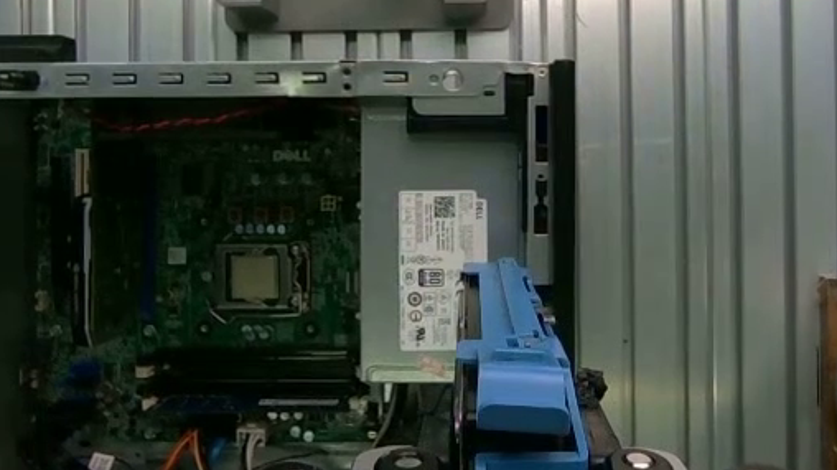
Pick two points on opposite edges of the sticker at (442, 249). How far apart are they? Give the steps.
Actual span ≈ 7.8 cm
Edges: (442, 190), (442, 352)
Span in the image = 352 - 190 = 162 px
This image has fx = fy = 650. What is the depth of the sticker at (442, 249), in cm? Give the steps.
Distance = focal length · actual span / span in the image = 650 · 7.8 / 162 = 31.3 cm
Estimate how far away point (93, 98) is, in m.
0.300
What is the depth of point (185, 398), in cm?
43.9
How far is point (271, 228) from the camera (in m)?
0.450
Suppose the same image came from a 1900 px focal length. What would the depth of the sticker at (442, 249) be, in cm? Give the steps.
Distance = focal length · actual span / span in the image = 1900 · 7.8 / 162 = 91.5 cm
